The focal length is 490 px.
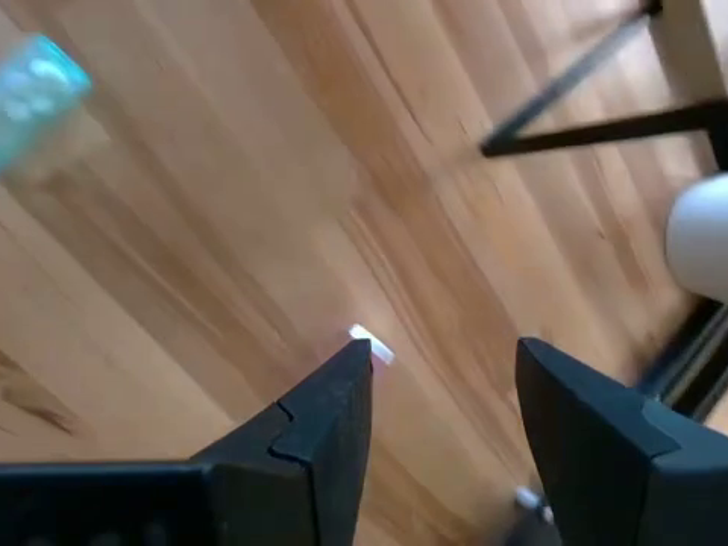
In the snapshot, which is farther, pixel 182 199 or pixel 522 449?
pixel 522 449

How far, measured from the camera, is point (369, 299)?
27.9cm

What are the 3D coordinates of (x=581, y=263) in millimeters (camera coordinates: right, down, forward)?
(158, -7, 344)

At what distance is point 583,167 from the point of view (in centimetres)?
33.4

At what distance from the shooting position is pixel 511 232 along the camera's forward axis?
31.5cm

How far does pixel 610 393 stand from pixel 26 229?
8.96 inches

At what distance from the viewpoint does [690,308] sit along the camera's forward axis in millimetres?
400

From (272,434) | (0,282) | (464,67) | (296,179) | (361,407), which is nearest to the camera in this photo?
(272,434)

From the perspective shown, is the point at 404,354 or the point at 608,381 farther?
the point at 404,354

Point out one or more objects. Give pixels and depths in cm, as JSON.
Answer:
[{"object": "pale green bottle", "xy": [5, 103], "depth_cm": 20.5}]

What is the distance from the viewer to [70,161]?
0.22m

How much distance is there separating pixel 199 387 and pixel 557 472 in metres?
0.20

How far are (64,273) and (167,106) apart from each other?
0.279 ft

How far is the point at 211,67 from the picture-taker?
0.764 ft

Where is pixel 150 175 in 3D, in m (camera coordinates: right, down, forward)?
(-0.094, -0.044, 0.228)

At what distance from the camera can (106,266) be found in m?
0.23

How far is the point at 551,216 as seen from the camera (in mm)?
327

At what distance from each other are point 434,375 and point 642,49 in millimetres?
282
